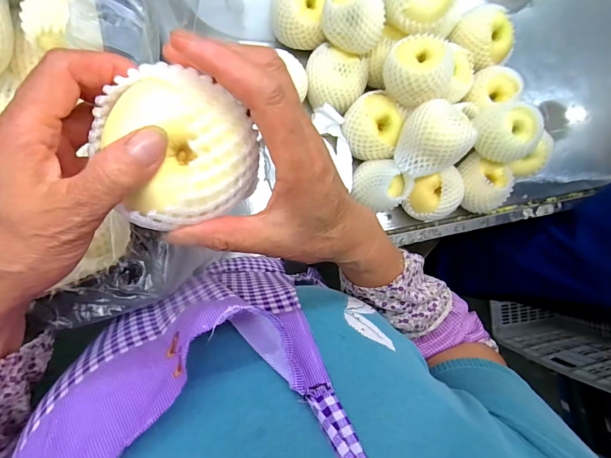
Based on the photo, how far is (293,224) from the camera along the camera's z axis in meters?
0.21

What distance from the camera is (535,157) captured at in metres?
0.57

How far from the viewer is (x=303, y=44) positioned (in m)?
0.53

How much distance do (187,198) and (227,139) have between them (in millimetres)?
37

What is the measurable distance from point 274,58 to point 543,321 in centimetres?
184.0

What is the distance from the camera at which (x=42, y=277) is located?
0.552ft

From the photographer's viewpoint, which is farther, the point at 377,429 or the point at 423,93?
the point at 423,93

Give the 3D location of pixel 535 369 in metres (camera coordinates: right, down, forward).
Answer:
(0.924, 0.566, 1.426)

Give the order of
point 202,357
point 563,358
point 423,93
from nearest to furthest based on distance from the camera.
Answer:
point 202,357 < point 423,93 < point 563,358

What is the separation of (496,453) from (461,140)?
1.254 feet

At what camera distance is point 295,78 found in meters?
0.50

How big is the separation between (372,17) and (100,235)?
0.42 metres

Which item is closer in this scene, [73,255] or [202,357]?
[73,255]

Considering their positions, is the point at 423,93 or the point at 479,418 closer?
the point at 479,418

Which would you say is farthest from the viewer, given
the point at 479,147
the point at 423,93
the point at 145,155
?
the point at 479,147

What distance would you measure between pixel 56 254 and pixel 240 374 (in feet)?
0.39

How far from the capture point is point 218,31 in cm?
53.5

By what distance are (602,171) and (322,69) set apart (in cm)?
59.3

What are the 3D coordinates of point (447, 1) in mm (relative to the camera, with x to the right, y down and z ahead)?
(189, -304, 475)

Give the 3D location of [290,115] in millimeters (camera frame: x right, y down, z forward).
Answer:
(-7, -58, 180)

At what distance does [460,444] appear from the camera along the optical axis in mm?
179

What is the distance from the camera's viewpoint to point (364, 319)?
25.1 cm

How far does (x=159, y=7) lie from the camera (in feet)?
1.45
